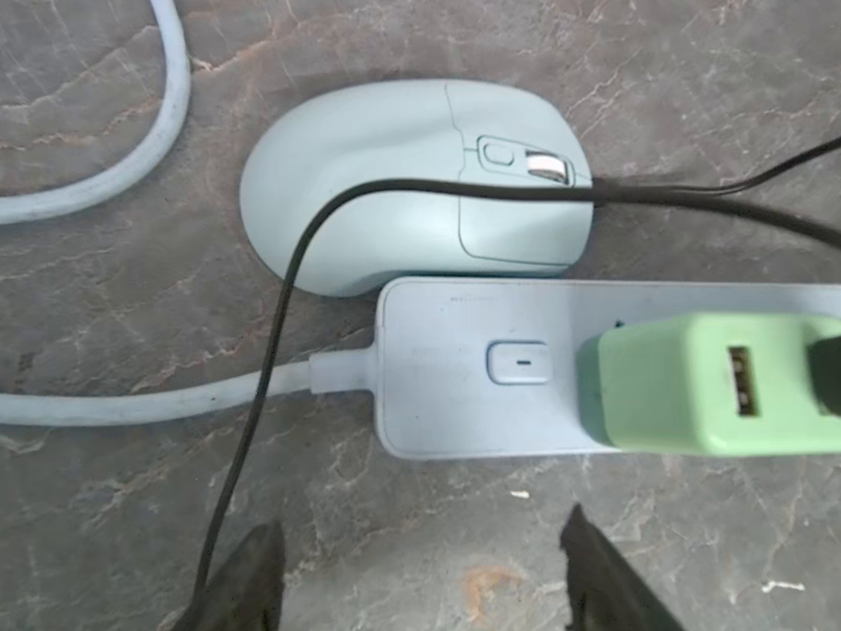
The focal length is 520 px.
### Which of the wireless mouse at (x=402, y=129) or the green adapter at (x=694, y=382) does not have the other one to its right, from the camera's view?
the green adapter

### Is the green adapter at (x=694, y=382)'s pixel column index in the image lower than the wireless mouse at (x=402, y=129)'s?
no

